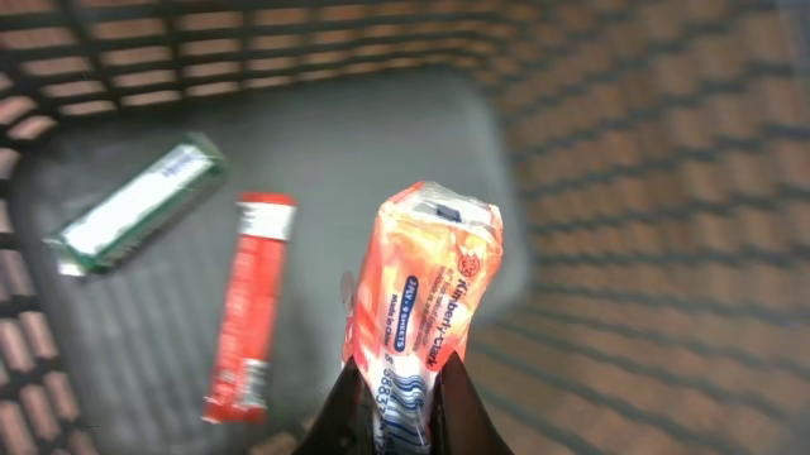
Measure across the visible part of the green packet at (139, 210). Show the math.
Physical size ≈ 3.0 cm
Opposite edges: (122, 187), (154, 231)
Apparent size = sqrt((154 - 122)^2 + (231 - 187)^2) = 54 px
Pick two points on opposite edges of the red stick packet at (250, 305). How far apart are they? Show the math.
Physical size ≈ 15.4 cm
Opposite edges: (234, 420), (267, 194)
Apparent size = sqrt((267 - 234)^2 + (420 - 194)^2) = 228 px
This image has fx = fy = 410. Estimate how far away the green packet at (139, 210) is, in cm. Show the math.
Depth = focal length * physical size / apparent size = 410 * 3.0 / 54 = 22.8 cm
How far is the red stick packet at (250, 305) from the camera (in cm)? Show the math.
Depth = focal length * physical size / apparent size = 410 * 15.4 / 228 = 27.7 cm
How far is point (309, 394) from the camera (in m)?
0.293
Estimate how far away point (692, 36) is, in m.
0.241
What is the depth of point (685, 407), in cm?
25.0
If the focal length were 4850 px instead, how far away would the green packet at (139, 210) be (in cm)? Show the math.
Depth = focal length * physical size / apparent size = 4850 * 3.0 / 54 = 269.4 cm
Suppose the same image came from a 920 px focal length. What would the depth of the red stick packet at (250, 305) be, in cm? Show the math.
Depth = focal length * physical size / apparent size = 920 * 15.4 / 228 = 62.1 cm
